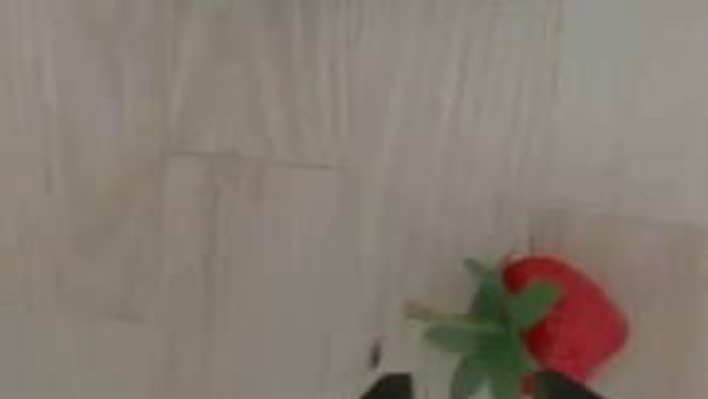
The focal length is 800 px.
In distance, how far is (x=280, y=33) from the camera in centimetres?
20.4

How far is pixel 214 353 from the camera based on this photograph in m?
0.206

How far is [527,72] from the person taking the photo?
19.5 cm

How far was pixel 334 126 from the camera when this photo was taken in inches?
7.95

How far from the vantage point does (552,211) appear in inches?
7.61

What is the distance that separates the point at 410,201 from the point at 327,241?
2.3 centimetres

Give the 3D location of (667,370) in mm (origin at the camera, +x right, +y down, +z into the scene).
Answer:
(77, 42, 188)

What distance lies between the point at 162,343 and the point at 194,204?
0.037 metres

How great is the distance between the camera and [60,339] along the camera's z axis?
21.2 centimetres

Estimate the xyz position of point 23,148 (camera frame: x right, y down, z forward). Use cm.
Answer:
(-8.6, -1.3, 21.3)

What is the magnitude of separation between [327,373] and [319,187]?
0.156ft

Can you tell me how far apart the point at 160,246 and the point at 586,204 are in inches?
4.27

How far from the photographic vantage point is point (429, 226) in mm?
198

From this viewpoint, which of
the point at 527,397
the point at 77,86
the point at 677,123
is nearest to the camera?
the point at 527,397

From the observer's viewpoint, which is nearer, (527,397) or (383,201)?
(527,397)

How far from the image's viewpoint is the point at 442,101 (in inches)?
7.80

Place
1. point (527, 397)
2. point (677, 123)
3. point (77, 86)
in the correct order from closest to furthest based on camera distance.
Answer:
point (527, 397), point (677, 123), point (77, 86)

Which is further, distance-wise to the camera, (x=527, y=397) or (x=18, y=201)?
(x=18, y=201)

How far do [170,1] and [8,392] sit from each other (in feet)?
0.367

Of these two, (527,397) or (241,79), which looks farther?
(241,79)

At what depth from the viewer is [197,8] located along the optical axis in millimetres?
207

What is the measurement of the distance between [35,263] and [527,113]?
133 mm

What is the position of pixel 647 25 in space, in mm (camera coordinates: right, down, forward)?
(70, -41, 190)
